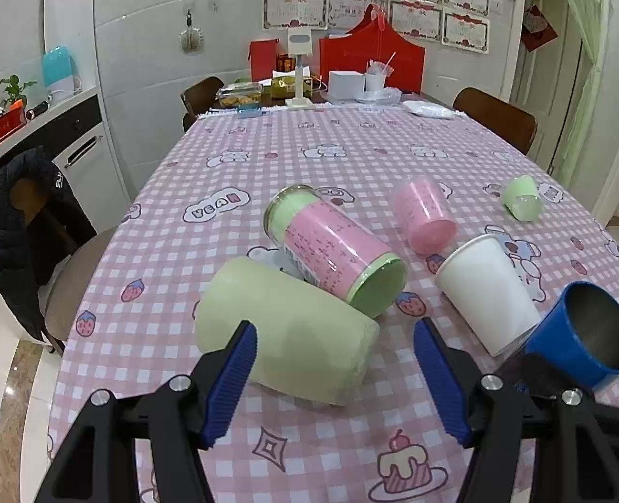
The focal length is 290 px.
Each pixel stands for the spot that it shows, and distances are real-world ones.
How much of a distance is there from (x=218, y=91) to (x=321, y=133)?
0.441 meters

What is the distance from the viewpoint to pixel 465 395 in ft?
0.217

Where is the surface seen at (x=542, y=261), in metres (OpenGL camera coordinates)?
(0.295, -0.014, -0.288)

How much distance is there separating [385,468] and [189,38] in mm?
1452

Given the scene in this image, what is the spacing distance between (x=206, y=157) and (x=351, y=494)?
1.765 ft

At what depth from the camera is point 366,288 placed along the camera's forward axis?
0.676 ft

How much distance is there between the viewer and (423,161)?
0.490 metres

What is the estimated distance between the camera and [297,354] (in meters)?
0.157

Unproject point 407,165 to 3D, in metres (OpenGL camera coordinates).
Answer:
(0.166, 0.146, -0.468)

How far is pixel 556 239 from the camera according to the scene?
0.320m

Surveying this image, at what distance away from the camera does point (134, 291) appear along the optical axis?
0.266 m

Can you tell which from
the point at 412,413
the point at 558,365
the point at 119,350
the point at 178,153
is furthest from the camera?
the point at 178,153

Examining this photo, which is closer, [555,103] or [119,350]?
[119,350]

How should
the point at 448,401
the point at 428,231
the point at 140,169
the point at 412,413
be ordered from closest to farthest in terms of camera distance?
1. the point at 448,401
2. the point at 412,413
3. the point at 428,231
4. the point at 140,169

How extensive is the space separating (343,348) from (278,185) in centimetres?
30.8

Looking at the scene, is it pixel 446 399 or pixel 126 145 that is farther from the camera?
pixel 126 145

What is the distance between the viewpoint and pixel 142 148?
126.3 cm

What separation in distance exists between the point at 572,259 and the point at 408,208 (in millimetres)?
266

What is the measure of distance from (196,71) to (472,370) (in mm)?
1410

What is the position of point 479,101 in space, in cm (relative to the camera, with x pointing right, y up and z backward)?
(62.0, 56.0, -85.8)

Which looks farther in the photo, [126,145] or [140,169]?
[140,169]

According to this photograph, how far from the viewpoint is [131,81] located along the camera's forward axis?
1.029m

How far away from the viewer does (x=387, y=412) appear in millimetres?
181
